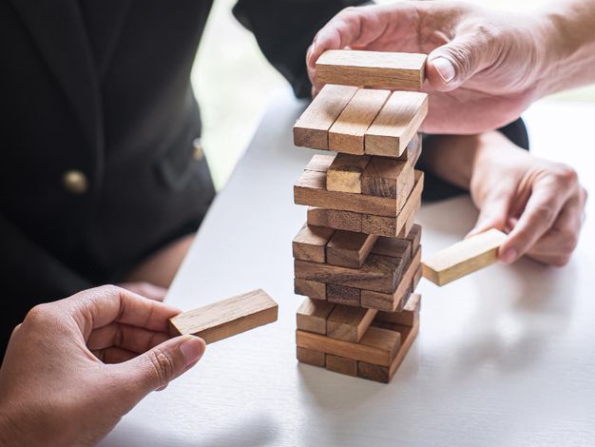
(1) Can you estimate how long the wooden jenga block located at (342, 200) is?
Solution: 7.0 centimetres.
(2) The single wooden block located at (372, 68) — how wide is it in reality?
Solution: 2.2 centimetres.
(3) How wide is the jenga tower located at (360, 213) from the gripper's point of view?
Solution: 8.1 centimetres.
(4) If you measured the single wooden block located at (372, 68) with a tape, what would you get along its longest side?
Solution: 7.1 centimetres.
(5) Work out how far the single wooden block located at (372, 68) is from the camera's viewpoint.
Solution: 77.9 centimetres.
